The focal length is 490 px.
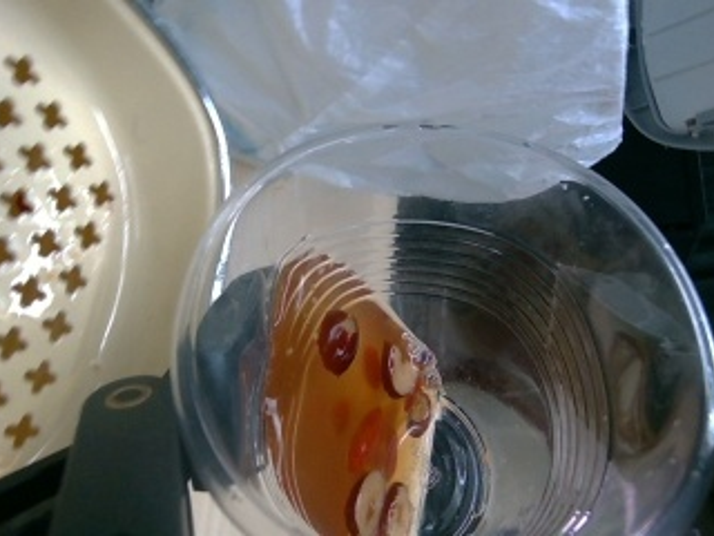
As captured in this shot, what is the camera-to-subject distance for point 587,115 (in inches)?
8.69

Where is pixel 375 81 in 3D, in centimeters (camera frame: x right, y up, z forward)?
(0.9, 8.3, 21.5)

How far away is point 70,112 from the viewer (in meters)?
0.131

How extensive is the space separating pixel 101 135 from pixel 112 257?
34 millimetres

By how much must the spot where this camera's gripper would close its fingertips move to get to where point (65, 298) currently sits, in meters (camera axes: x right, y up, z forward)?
(-0.089, -0.001, 0.016)

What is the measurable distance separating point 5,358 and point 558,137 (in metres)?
0.236

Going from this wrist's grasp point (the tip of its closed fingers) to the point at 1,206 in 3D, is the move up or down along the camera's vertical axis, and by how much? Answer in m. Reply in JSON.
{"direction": "up", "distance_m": 0.021}

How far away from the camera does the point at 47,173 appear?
12.5 centimetres

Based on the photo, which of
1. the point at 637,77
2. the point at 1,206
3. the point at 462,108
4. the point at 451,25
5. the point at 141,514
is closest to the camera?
the point at 141,514

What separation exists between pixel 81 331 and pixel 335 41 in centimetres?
15.1

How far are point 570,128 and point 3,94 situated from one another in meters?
0.220

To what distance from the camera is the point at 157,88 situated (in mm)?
133

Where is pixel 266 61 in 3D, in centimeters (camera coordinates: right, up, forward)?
(-4.2, 9.7, 22.9)

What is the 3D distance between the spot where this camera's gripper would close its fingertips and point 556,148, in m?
0.175

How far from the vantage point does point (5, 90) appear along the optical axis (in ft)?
0.385

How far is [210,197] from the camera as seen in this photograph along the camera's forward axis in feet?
0.468

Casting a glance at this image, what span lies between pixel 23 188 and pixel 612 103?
0.226 m

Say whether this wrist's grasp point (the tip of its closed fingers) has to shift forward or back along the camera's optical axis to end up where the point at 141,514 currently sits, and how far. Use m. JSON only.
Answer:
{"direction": "back", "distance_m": 0.058}

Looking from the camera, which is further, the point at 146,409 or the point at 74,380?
the point at 74,380

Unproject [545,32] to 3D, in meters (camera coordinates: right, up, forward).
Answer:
(0.072, 0.090, 0.181)

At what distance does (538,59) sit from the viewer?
0.191 meters

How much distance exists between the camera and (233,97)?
250 millimetres

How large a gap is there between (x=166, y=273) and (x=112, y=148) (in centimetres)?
3.9

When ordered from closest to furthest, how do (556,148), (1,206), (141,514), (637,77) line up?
(141,514), (1,206), (556,148), (637,77)

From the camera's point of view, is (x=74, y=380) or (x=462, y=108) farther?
(x=462, y=108)

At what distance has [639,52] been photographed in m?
0.320
